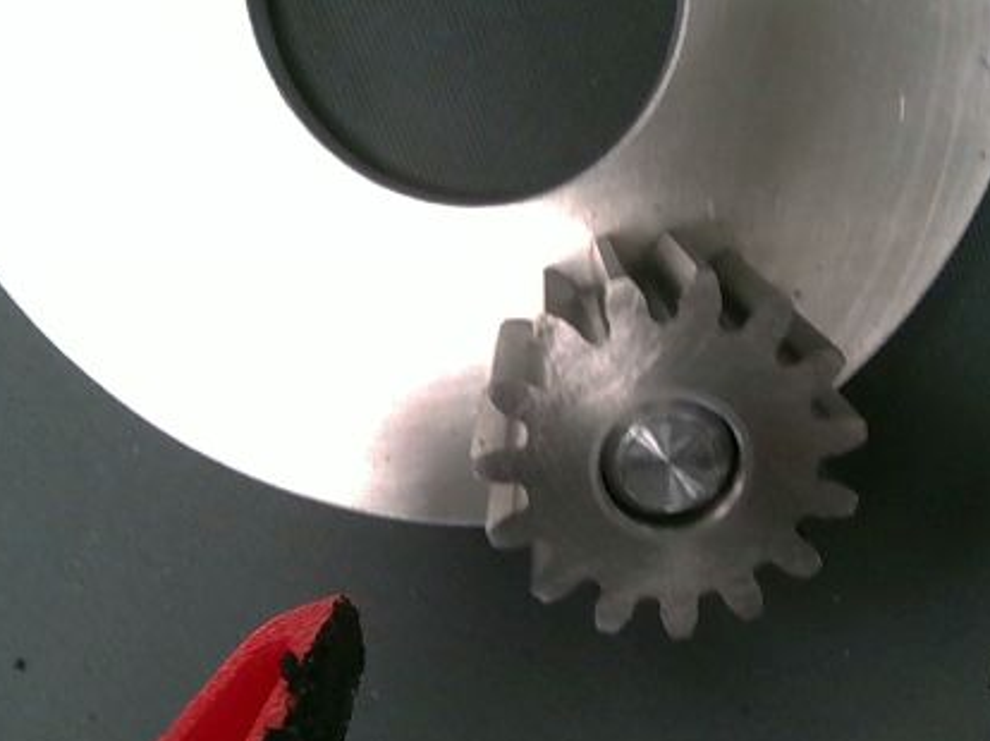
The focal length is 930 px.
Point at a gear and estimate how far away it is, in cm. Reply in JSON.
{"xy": [663, 419], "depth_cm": 9.4}
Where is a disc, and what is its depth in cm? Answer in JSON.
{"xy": [297, 311], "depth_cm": 11.2}
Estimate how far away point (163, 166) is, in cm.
10.5
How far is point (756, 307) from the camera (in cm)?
9.4
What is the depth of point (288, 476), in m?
0.12
